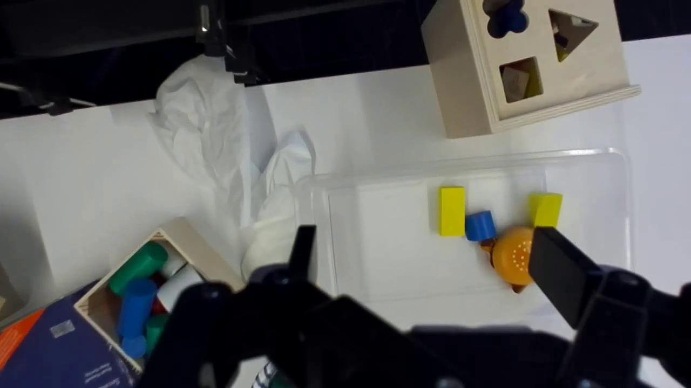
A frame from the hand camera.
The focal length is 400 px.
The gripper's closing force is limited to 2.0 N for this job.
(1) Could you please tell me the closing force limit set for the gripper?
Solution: 2.0 N
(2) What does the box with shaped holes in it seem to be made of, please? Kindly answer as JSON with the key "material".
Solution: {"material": "wood"}
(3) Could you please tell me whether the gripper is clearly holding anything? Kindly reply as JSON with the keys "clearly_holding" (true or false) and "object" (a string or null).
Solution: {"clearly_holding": false, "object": null}
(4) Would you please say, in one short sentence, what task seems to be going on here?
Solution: The robot seems to be sorting or picking up toys and blocks.
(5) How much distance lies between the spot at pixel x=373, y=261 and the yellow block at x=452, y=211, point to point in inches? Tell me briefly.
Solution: 4.6 inches or so.
